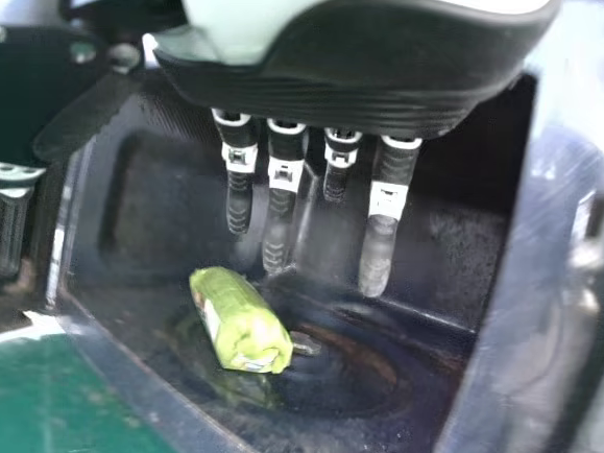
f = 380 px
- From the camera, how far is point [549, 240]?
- Roughly 101mm.
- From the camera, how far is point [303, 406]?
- Roughly 230mm.
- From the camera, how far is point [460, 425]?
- Roughly 112mm.
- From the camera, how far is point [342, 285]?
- Roughly 485mm.
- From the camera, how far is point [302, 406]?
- Roughly 230mm.
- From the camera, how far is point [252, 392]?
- Roughly 231mm.
